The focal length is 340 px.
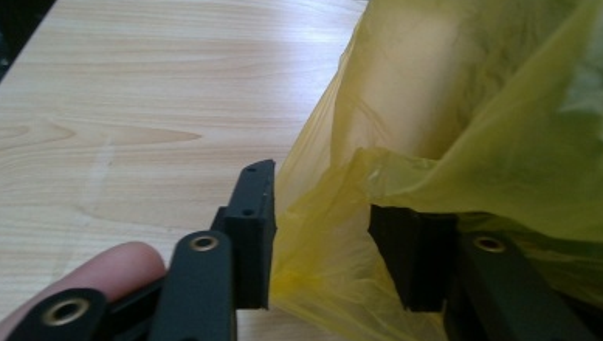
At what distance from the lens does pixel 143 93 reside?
8.69 inches

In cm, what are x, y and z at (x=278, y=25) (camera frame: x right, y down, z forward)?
(-2.0, -12.7, 29.4)

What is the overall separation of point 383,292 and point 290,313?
0.136 ft

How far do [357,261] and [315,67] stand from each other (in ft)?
0.556

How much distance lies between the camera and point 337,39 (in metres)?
0.294

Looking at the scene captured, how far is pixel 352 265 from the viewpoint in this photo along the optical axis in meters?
0.148

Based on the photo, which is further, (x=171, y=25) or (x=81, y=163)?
(x=171, y=25)

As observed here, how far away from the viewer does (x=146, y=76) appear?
23.0 cm

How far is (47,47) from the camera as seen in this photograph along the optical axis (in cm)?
23.4

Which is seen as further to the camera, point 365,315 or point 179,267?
point 365,315

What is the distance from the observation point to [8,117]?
0.635ft

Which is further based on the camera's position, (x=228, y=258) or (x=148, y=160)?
(x=148, y=160)

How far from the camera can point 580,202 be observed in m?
0.062

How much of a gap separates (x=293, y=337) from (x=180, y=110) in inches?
5.96

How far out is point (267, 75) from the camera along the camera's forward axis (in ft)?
0.823

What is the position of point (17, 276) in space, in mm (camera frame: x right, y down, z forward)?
(-124, 46, 143)

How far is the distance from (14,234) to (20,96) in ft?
0.326
